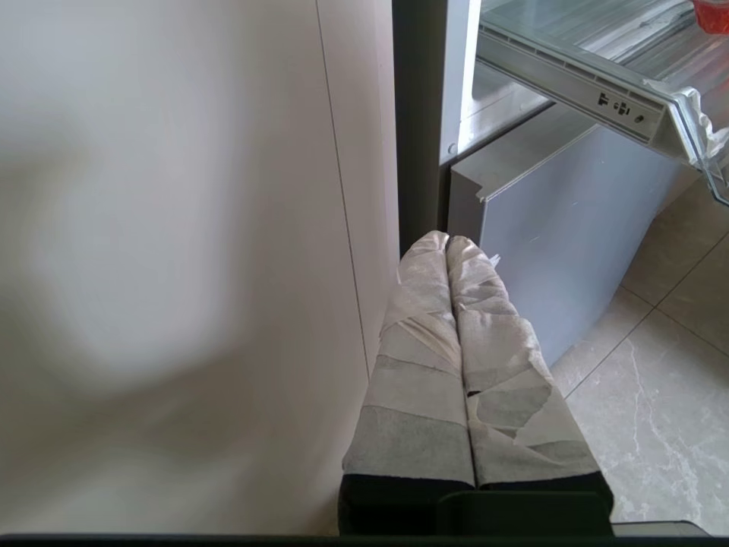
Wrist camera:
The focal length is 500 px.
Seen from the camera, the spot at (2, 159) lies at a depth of 27 cm.
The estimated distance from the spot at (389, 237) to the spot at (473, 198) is 11 cm.
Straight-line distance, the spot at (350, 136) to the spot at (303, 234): 9 cm.
